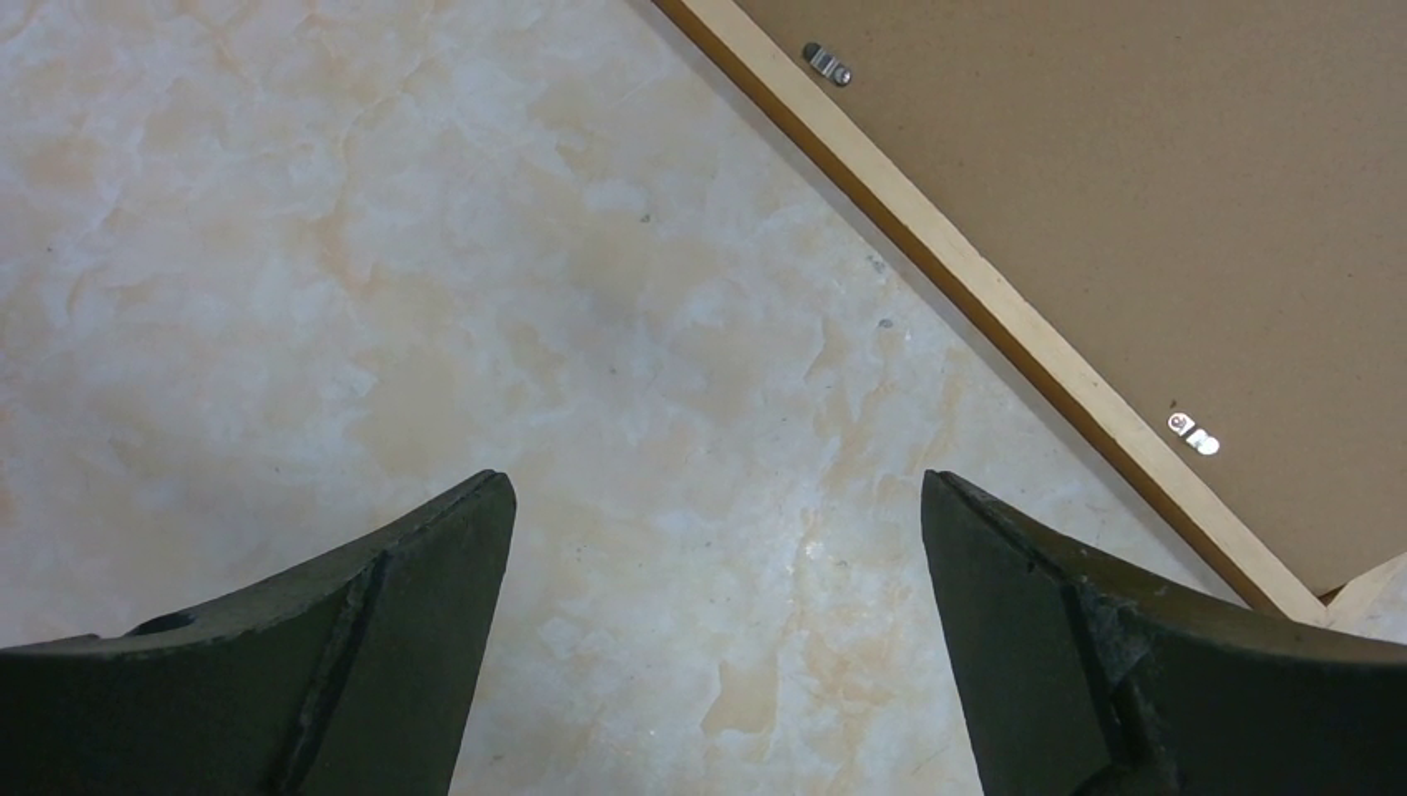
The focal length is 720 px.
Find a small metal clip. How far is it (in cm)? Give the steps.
Location: (823, 62)
Opposite edges: (805, 47), (848, 82)
Size in pixels = sqrt((848 - 805)^2 + (82 - 47)^2) = 55 px
Actual size: about 2.3 cm
Depth = focal length * actual size / size in pixels = 720 * 2.3 / 55 = 30.1 cm
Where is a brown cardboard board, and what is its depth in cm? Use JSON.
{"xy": [1150, 145], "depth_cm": 31.5}
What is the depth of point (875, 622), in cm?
29.9
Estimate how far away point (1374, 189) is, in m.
0.33
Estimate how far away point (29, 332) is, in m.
0.27
